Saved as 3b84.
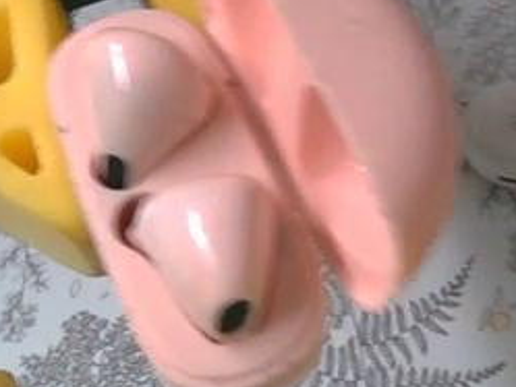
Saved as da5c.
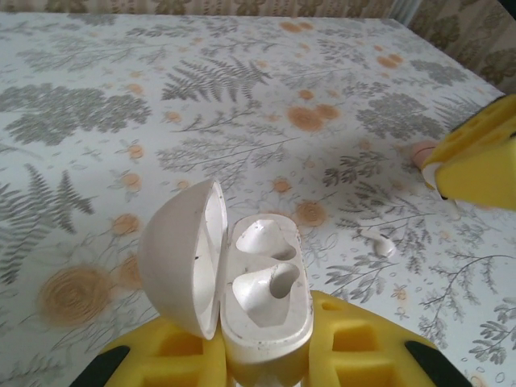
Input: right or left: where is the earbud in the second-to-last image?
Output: Left
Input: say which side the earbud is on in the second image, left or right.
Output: Right
